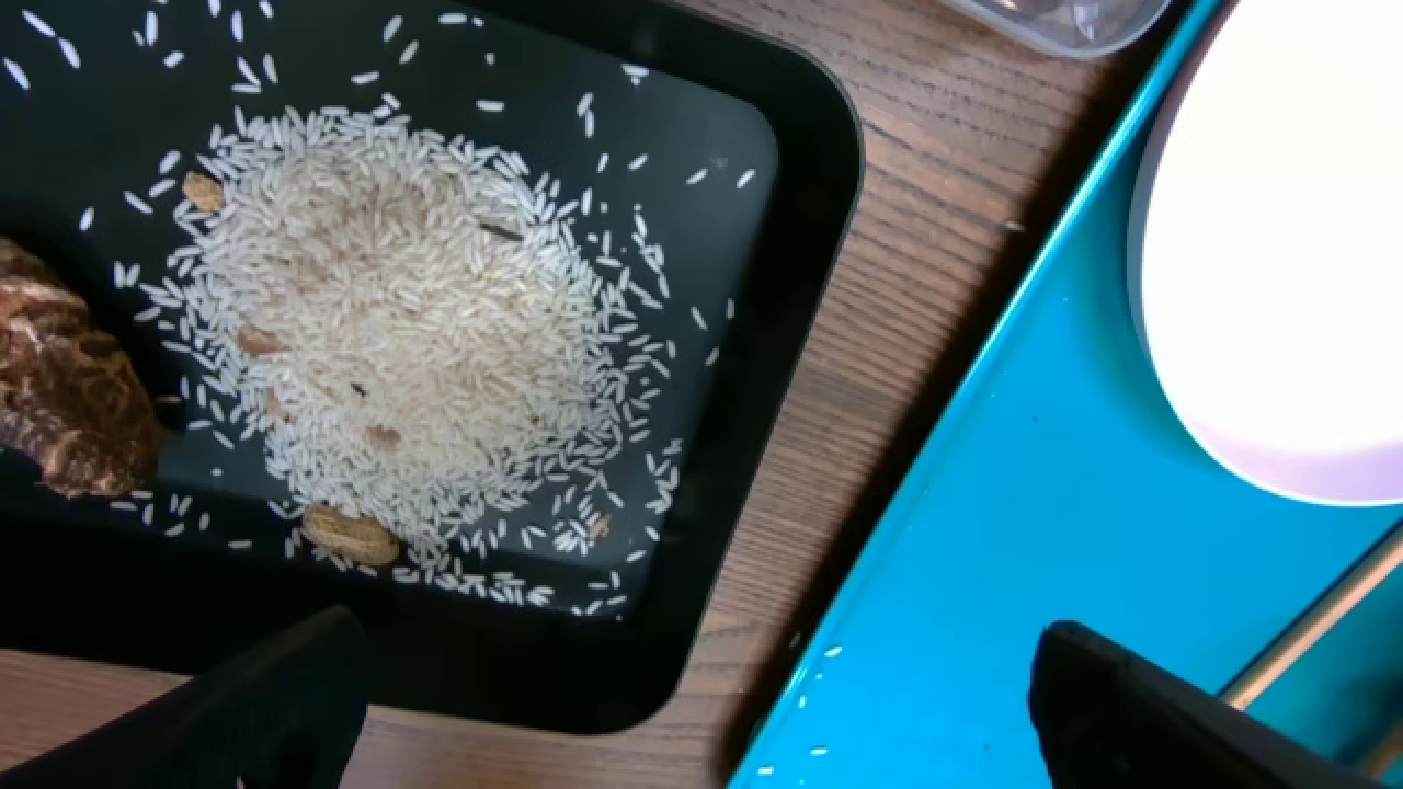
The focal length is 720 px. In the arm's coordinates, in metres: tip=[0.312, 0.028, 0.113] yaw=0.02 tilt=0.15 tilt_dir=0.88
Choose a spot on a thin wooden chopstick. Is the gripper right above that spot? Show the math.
Thin wooden chopstick: at (1268, 671)
Spot straight below the gripper: (661, 377)
Error right in the image ≈ 0.233 m
Error up in the image ≈ -0.125 m
Image right, in the arm's axes = (cos(yaw), sin(yaw)) = (cos(0.02), sin(0.02)) = (1.000, 0.020)
Image up, in the arm's axes = (-sin(yaw), cos(yaw)) = (-0.020, 1.000)
Move = error right · image right + error up · image up = 0.233 · (1.000, 0.020) + (-0.125) · (-0.020, 1.000) = (0.236, -0.120) m
Goal = tip + move = (0.312, 0.028) + (0.236, -0.120) = (0.548, -0.092) m
Distance to move = √(0.236² + (-0.120)²) = 0.265 m
Lined up (within 0.02 m)? 0.265 ≥ 0.02, so no
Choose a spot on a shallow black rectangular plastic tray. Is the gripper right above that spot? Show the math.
Shallow black rectangular plastic tray: at (123, 595)
Spot straight below the gripper: (661, 377)
Error right in the image ≈ -0.153 m
Error up in the image ≈ -0.057 m
Image right, in the arm's axes = (cos(yaw), sin(yaw)) = (cos(0.02), sin(0.02)) = (1.000, 0.020)
Image up, in the arm's axes = (-sin(yaw), cos(yaw)) = (-0.020, 1.000)
Move = error right · image right + error up · image up = -0.153 · (1.000, 0.020) + (-0.057) · (-0.020, 1.000) = (-0.152, -0.060) m
Goal = tip + move = (0.312, 0.028) + (-0.152, -0.060) = (0.160, -0.032) m
Distance to move = √((-0.152)² + (-0.060)²) = 0.163 m
Lined up (within 0.02 m)? 0.163 ≥ 0.02, so no
